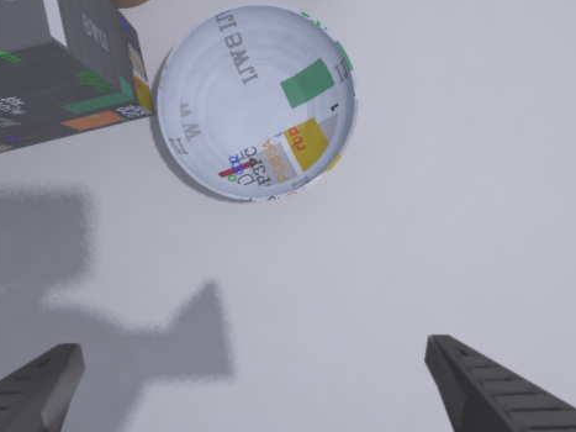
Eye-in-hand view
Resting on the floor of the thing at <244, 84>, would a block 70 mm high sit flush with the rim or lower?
no
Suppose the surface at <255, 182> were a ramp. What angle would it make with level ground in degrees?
approximately 45 deg
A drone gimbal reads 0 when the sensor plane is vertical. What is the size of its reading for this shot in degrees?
approximately 88 deg
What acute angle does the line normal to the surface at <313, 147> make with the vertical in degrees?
approximately 39 deg
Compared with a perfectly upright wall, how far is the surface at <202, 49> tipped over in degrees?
approximately 37 deg
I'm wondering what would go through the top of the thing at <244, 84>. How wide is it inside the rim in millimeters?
approximately 123 mm
